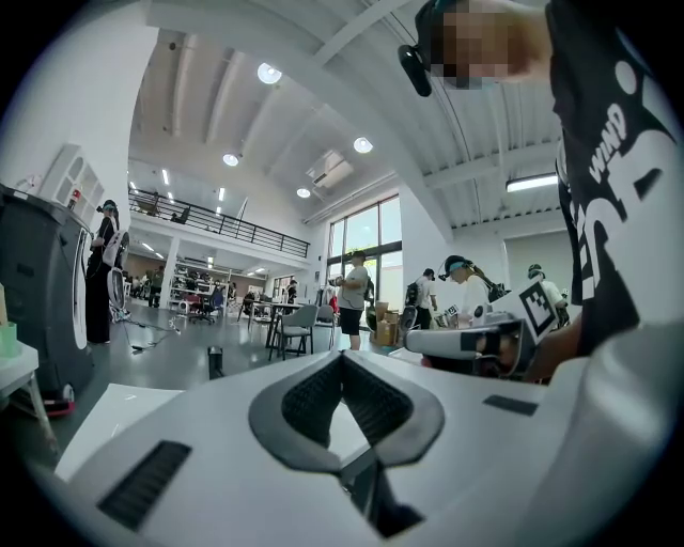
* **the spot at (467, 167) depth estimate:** 5.0 feet
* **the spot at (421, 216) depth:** 12.7 feet
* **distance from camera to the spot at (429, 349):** 0.5 feet
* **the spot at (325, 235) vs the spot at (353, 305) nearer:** The spot at (353, 305)
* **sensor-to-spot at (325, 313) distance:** 10.7 feet
